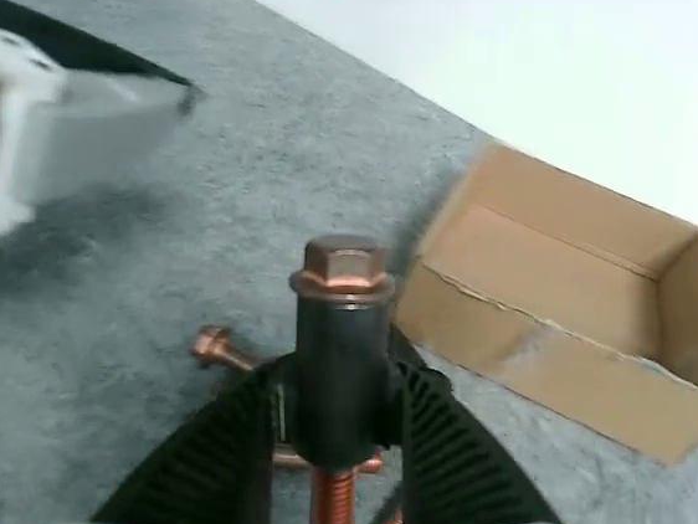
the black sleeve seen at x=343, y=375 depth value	0.107 meters
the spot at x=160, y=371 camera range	0.237 meters
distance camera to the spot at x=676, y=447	0.247 meters
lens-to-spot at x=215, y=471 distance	0.087 meters
